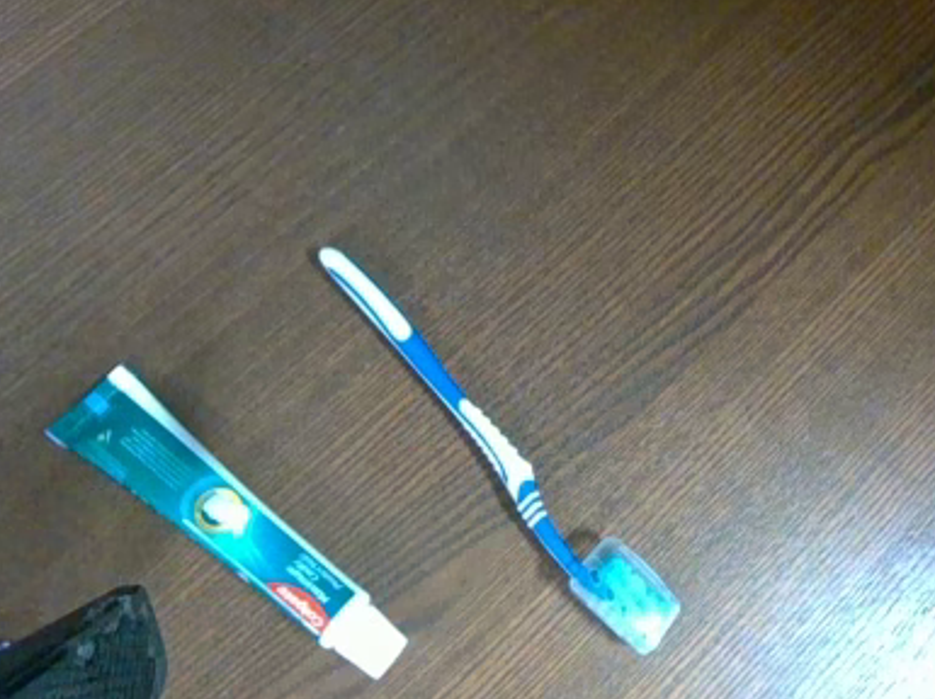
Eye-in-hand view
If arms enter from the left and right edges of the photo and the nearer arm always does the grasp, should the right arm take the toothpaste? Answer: no
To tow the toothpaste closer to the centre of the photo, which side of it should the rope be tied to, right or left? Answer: right
